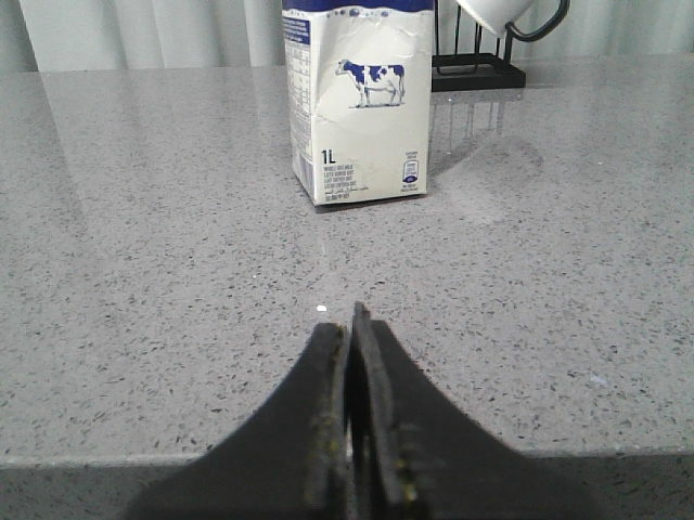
Input: Measure how far point 518,290 and point 421,20 are from each other. I need it in centimetres. Roughly is fine.
Output: 15
Input: How far from the camera would you say point 235,29 is, in centimetres? Roughly is fine.
Output: 74
Input: Quick one: depth of point 518,290, in centimetres? Roughly is fine.
Output: 25
Input: Can you tell how far point 570,180 is from the camera, in centimetres? Roughly is fine.
Output: 36
Input: does point 25,444 exceed 10 cm in distance from the camera
Reply YES or NO.
Output: YES
Input: Length of the straight line joining point 235,29 and point 411,213, in centimetres? Roughly is fine.
Output: 53
